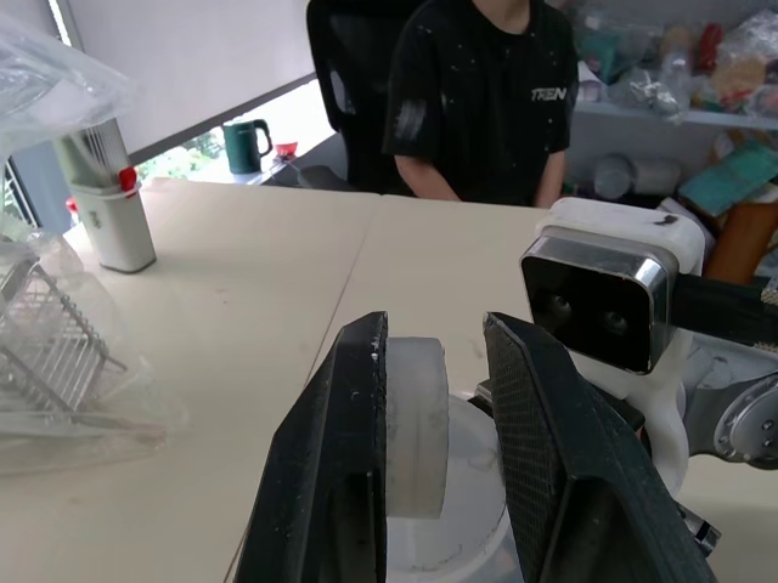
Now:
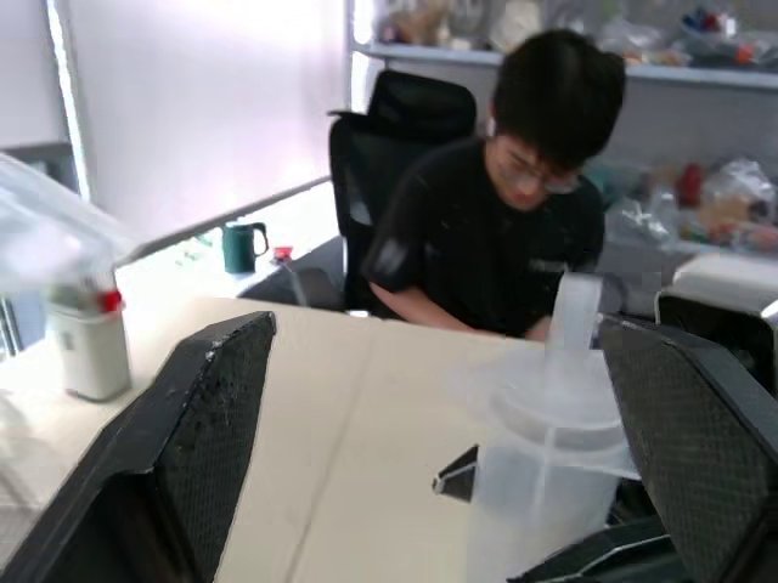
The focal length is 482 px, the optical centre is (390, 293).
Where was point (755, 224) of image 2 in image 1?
[771, 85]
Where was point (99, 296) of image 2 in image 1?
[115, 175]
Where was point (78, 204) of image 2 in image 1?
[86, 63]
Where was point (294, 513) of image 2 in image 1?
[307, 345]
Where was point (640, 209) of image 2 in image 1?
[649, 78]
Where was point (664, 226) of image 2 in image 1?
[673, 95]
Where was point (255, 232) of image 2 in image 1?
[257, 130]
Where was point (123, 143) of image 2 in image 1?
[111, 39]
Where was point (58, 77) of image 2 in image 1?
out of view
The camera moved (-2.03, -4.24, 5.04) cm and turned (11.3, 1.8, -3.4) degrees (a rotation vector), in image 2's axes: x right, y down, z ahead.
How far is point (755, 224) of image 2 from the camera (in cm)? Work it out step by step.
Same point in image 1: (771, 85)
Lens distortion: small
With the camera's turn undone = (771, 85) rotated by (-11.3, -1.8, 3.4) degrees = (735, 214)
Shift in x = 735 − 755 = -20 px
Pixels from centre = 735 − 390 = 345 px
Depth = (focal length × move right − pixels from centre × move ahead) ÷ shift = (482 × (-2.03) − 345 × 5.04) ÷ (-20) = (-978.46 − 1738.8) ÷ (-20) = -2717.26 ÷ (-20) = 135.9 cm
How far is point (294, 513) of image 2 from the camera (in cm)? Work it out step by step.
Same point in image 1: (307, 345)
Lens distortion: small
With the camera's turn undone = (307, 345) rotated by (-11.3, -1.8, 3.4) degrees = (282, 439)
Shift in y = 439 − 513 = -74 px
Pixels from centre = 439 − 293 = 146 px
Depth = (focal length × move down − pixels from centre × move ahead) ÷ shift = (482 × (-4.24) − 146 × 5.04) ÷ (-74) = (-2043.68 − 735.84) ÷ (-74) = -2779.52 ÷ (-74) = 37.6 cm
